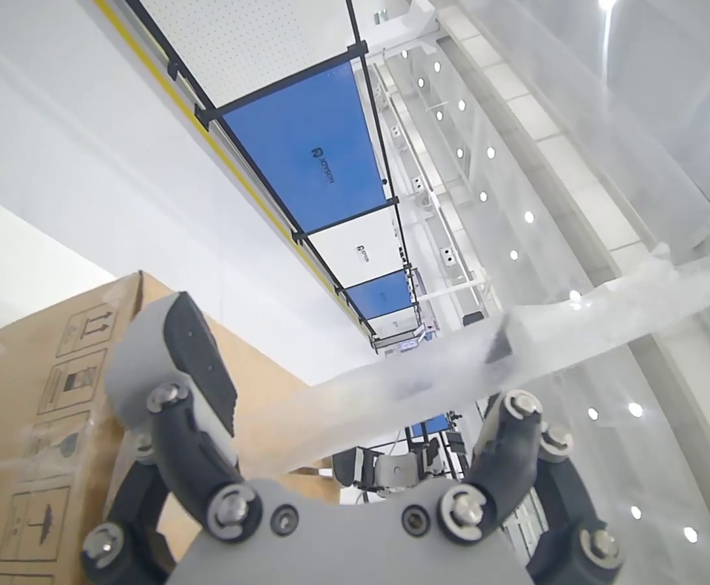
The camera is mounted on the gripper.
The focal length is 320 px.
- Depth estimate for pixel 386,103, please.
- 5.951 m
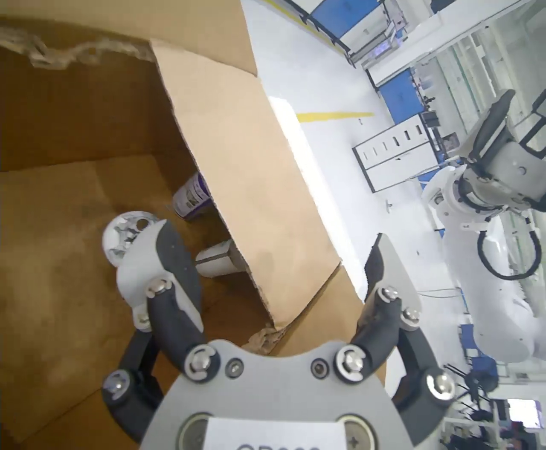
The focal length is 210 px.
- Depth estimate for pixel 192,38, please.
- 0.155 m
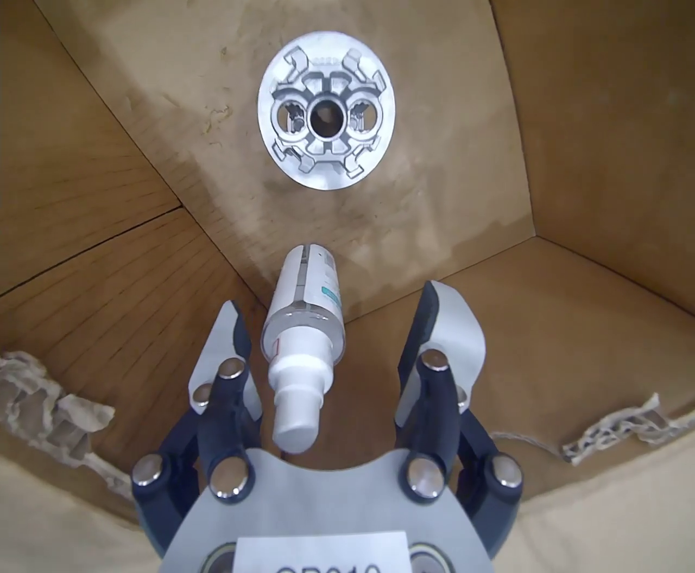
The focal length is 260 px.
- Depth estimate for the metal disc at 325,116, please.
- 0.147 m
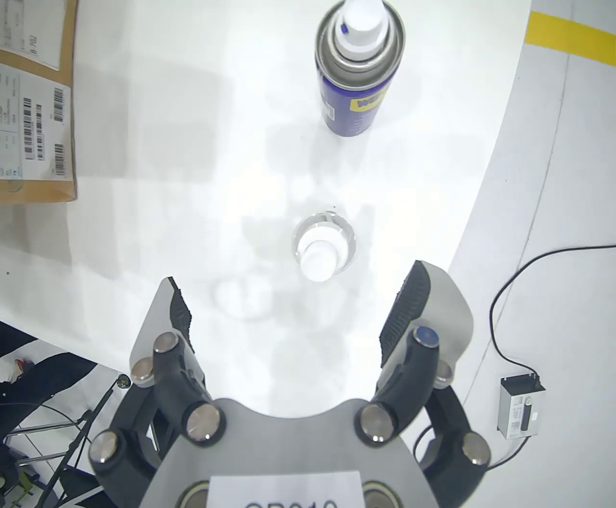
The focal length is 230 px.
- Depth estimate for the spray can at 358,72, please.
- 0.104 m
